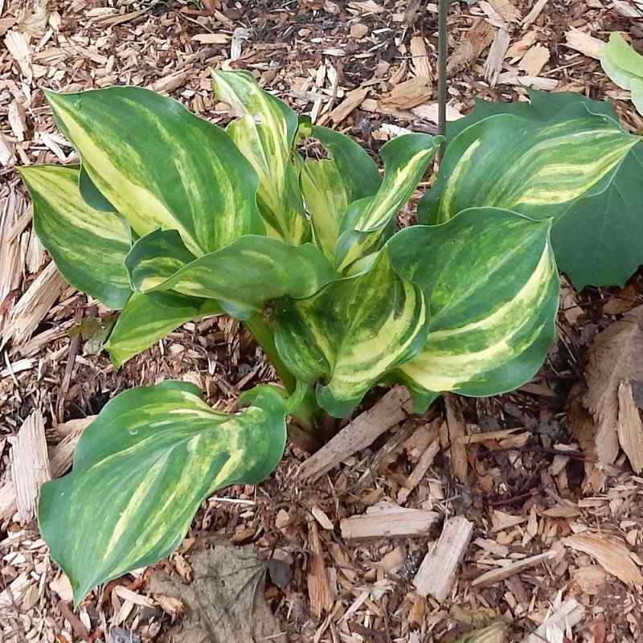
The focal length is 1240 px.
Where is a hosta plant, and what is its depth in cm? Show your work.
Position in the image: (291, 284)
Opposite edges: (45, 486), (628, 134)
Apparent span = sqrt((628 - 45)**2 + (486 - 134)**2) = 681 px
True span ~ 28.0 cm
Depth = focal length * true span / apparent span = 1240 * 28.0 / 681 = 51.0 cm
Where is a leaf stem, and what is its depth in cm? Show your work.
Position in the image: (270, 349)
Opposite edges: (251, 316), (293, 391)
Apparent span = sqrt((293 - 251)**2 + (391 - 316)**2) = 86 px
True span ~ 3.9 cm
Depth = focal length * true span / apparent span = 1240 * 3.9 / 86 = 56.2 cm
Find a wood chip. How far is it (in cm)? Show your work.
Position in the image: (359, 433)
Opposite edges: (300, 478), (409, 395)
Apparent span = sqrt((409 - 300)**2 + (478 - 395)**2) = 137 px
True span ~ 6.6 cm
Depth = focal length * true span / apparent span = 1240 * 6.6 / 137 = 59.7 cm
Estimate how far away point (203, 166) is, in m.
0.51
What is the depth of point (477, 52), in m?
0.75
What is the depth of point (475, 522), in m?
0.58
